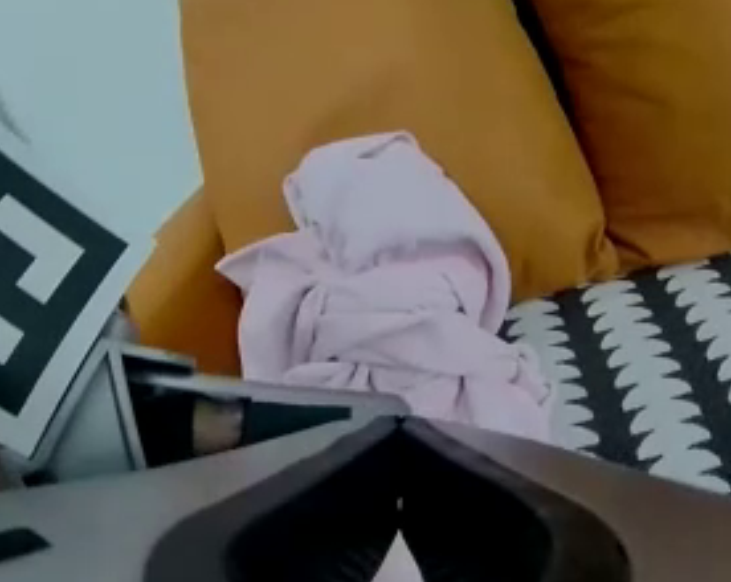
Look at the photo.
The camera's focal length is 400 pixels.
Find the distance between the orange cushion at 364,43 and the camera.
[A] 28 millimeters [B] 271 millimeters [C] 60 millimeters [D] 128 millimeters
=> [B]
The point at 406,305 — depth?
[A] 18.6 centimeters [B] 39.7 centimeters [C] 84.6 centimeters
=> [A]
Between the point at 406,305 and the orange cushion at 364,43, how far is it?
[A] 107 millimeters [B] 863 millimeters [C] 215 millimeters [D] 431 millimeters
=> [C]
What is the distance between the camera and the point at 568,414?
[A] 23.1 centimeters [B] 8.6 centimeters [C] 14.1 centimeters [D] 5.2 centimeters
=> [A]
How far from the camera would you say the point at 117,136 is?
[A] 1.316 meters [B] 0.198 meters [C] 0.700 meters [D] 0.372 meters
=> [C]
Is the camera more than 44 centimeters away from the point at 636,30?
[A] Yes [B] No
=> [B]
